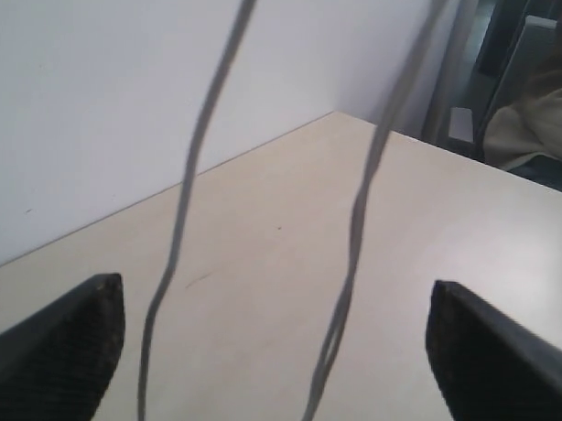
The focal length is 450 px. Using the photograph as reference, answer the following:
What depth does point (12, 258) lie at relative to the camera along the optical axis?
423mm

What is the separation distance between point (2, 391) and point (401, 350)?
35.1 cm

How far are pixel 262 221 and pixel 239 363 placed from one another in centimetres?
18.5

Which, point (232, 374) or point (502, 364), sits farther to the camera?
point (232, 374)

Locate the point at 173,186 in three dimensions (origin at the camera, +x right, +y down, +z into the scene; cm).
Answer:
(-13.1, -3.0, 54.7)

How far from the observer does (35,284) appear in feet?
1.33

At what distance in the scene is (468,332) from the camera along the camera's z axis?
0.328ft

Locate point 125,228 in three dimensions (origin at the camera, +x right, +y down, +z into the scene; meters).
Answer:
(-0.164, 0.019, 0.479)

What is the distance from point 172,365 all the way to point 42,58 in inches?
10.17

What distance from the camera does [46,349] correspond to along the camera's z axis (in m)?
0.08

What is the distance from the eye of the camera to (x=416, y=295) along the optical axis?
1.417ft

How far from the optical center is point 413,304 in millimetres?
423

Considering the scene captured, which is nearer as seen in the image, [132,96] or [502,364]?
[502,364]

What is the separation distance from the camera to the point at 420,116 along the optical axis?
48.45 inches

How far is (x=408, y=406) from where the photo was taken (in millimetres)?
338

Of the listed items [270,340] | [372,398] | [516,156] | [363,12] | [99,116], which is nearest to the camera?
[372,398]

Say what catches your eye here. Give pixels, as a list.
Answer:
- very thin white earphone cable (358, 219)

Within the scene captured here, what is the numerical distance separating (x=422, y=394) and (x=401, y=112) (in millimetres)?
766
